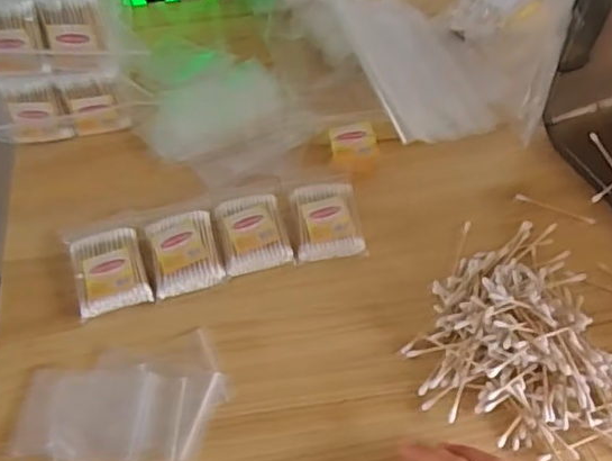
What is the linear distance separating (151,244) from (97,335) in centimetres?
8.7

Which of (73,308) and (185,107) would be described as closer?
(73,308)

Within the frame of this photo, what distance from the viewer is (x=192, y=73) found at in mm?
709

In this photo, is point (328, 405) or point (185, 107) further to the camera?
point (185, 107)

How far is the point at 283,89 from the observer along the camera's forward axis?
65.5cm

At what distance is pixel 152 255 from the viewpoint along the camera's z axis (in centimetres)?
56.4

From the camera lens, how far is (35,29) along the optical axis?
574 millimetres

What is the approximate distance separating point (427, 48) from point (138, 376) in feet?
1.432

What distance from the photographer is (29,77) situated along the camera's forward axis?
60.4 centimetres

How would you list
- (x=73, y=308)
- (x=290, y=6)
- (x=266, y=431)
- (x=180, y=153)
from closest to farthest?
(x=266, y=431)
(x=73, y=308)
(x=180, y=153)
(x=290, y=6)

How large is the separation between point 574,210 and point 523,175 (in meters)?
0.056

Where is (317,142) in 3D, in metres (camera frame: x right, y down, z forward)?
(0.011, -0.084, 0.625)

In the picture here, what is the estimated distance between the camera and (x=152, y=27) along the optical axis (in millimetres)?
794

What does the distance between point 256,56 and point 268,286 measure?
0.913 feet

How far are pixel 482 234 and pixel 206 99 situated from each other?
29.9cm

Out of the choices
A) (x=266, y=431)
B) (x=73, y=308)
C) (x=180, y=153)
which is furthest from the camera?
(x=180, y=153)

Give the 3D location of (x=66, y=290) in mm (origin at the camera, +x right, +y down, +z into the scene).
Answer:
(-204, 51, 569)

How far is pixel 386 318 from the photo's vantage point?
534 millimetres

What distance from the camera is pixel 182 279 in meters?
0.554

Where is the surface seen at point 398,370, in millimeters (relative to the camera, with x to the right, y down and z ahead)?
(71, 108, 510)

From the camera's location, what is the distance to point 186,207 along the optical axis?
596mm

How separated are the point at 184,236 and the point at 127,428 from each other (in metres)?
0.165

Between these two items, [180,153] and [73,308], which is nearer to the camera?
[73,308]
